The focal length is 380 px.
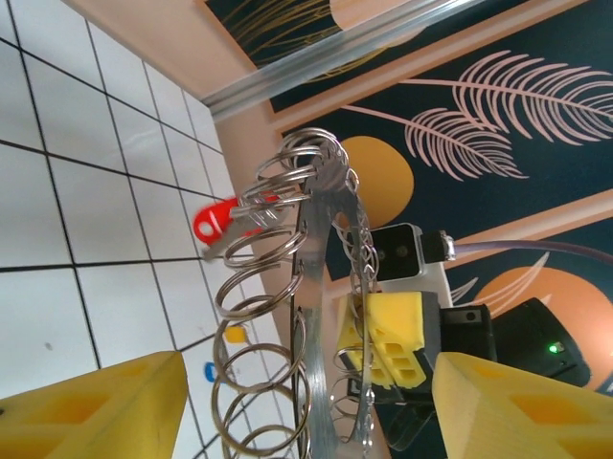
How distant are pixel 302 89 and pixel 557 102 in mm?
451

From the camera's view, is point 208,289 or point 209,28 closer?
point 208,289

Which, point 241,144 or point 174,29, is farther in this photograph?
point 241,144

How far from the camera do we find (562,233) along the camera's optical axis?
62.0 centimetres

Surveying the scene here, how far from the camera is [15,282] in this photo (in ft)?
0.84

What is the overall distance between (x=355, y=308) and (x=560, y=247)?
1.875 ft

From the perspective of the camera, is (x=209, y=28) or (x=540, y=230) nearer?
(x=209, y=28)

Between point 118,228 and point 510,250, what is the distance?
0.60 meters

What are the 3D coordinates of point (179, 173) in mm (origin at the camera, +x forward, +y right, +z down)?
(530, -175, -82)

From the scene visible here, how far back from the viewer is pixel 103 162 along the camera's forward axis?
0.39 m

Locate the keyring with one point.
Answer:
(306, 287)

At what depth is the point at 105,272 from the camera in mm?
338

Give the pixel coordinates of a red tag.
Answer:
(215, 220)

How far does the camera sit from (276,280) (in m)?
0.73

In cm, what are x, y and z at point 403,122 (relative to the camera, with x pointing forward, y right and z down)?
(69.7, 18.3, -20.1)

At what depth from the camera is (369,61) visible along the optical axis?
0.72m

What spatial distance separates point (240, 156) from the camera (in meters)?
0.77

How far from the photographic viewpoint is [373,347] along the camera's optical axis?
0.21m

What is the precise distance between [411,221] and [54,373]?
572 millimetres
